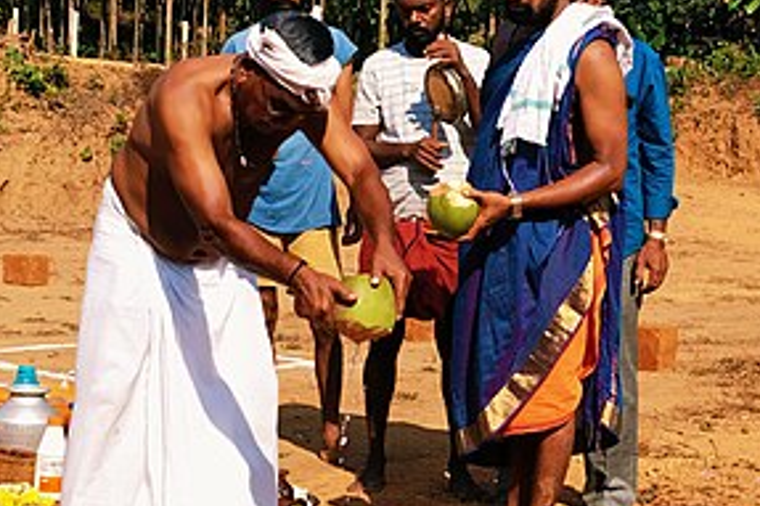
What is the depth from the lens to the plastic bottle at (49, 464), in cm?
600.4
